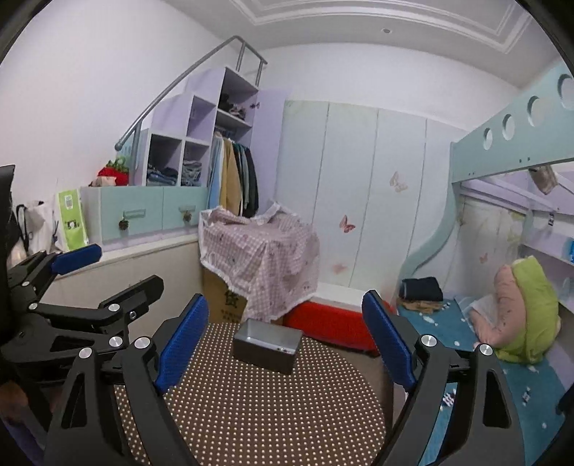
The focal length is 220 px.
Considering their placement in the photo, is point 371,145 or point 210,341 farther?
point 371,145

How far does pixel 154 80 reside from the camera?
1.062 meters

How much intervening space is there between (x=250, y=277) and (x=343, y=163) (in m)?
1.112

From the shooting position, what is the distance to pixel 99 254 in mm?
163

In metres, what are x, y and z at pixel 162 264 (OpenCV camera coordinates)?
(-0.633, 0.159, 1.010)

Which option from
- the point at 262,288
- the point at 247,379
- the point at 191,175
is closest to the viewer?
the point at 247,379

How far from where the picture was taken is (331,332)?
1461mm

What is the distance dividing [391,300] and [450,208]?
871 millimetres

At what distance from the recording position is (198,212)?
132.8cm

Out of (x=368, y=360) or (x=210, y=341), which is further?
(x=368, y=360)

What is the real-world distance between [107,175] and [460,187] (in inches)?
88.25

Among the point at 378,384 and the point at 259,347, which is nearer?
the point at 259,347

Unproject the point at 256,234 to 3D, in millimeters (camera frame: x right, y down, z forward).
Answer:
(-166, 6, 1227)

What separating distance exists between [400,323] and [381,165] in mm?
1680

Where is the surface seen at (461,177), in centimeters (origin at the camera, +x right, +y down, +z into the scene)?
(115.6, -37.5, 111.7)

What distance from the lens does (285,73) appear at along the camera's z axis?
1679mm

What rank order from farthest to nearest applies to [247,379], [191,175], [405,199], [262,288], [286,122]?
[286,122] → [405,199] → [191,175] → [262,288] → [247,379]

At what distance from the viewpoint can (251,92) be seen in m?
1.666

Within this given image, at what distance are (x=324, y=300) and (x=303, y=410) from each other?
120.6 centimetres

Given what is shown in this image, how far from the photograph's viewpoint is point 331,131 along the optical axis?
162.0 centimetres

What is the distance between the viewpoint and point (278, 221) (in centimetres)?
168.2

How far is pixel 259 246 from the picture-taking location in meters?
1.098

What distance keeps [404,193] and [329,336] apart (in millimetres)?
1189
